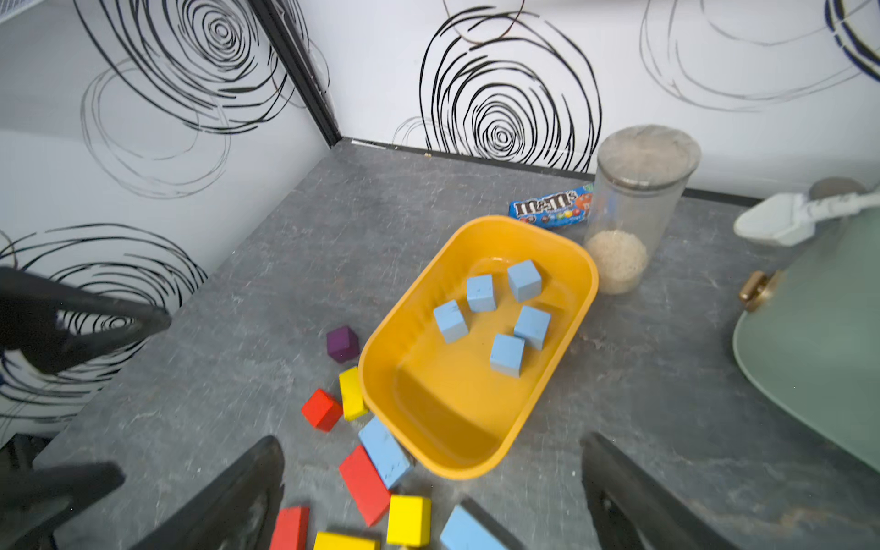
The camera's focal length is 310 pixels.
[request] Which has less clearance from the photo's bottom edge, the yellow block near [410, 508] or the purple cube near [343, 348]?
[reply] The yellow block
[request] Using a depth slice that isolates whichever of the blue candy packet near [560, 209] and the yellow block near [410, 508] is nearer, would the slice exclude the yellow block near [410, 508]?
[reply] No
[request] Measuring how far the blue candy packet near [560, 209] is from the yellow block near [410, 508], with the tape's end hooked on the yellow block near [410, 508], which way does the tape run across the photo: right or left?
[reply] Right
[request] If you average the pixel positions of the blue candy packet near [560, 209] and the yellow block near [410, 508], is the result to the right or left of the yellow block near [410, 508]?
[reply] Right
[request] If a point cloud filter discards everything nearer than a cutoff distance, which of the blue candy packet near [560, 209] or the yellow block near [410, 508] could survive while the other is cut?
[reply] The blue candy packet
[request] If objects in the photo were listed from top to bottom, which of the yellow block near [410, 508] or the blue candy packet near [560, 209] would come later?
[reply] The yellow block
